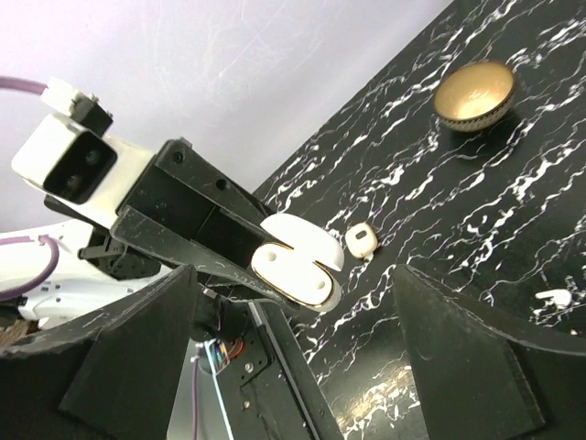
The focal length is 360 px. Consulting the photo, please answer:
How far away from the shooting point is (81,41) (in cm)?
55.5

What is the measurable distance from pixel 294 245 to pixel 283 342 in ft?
1.40

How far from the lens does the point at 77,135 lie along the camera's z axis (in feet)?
0.65

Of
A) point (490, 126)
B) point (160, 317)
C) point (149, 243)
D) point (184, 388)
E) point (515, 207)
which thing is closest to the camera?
point (160, 317)

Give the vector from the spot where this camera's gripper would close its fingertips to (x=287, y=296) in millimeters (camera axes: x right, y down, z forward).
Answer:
(-3, 20, 46)

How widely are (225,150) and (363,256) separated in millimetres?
388

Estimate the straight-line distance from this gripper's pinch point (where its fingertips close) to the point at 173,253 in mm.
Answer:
103

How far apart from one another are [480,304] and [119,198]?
21.7 cm

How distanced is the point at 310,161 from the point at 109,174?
537 millimetres

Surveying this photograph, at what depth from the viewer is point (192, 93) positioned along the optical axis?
666 mm

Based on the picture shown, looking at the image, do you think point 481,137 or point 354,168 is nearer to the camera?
point 481,137

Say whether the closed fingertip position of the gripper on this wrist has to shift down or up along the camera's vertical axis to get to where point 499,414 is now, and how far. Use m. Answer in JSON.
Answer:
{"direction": "down", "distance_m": 0.018}

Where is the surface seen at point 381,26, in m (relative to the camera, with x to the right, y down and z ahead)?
(0.173, -0.404, 0.727)

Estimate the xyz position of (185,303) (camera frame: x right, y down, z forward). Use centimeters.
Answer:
(-4.1, 3.0, 13.3)

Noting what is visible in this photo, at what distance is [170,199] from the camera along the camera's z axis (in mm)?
239

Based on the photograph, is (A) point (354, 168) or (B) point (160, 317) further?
(A) point (354, 168)

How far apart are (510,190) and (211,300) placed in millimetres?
455

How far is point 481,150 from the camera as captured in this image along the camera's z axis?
1.742 feet

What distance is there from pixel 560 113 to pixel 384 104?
11.49 inches

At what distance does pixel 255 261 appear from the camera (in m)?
0.20

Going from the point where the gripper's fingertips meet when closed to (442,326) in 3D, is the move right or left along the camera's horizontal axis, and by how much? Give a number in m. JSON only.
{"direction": "right", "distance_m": 0.041}

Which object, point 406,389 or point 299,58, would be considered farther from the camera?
point 299,58

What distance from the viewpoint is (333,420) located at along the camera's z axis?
0.48 metres

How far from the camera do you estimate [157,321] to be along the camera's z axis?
0.11 meters

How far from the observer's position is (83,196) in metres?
0.22

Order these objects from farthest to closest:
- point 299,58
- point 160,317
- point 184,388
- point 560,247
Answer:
1. point 299,58
2. point 184,388
3. point 560,247
4. point 160,317

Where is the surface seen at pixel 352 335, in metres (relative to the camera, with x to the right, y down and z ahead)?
(0.081, 0.161, 0.515)
